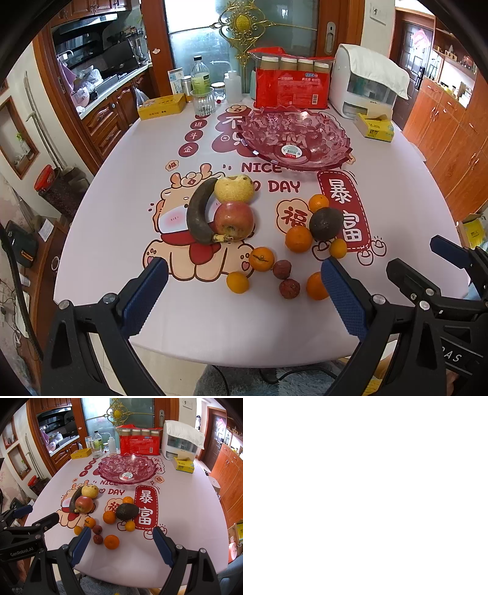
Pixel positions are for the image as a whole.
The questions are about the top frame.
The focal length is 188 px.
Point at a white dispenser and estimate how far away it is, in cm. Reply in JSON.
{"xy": [366, 81], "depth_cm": 43.9}
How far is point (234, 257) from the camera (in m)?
0.308
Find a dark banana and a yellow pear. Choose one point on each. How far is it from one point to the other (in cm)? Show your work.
Dark banana: at (198, 211), depth ~ 32.7 cm
Yellow pear: at (234, 189), depth ~ 32.1 cm
Difference in the image plane ~ 7.6 cm
Depth difference = 32.7 - 32.1 = 0.6 cm
Straight-line distance = sqrt(difference in the image plane**2 + depth difference**2) = sqrt(7.6**2 + 0.6**2) = 7.6 cm
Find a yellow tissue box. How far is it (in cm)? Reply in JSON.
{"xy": [375, 126], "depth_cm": 47.7}
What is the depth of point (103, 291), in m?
0.263
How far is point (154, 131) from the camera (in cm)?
55.1
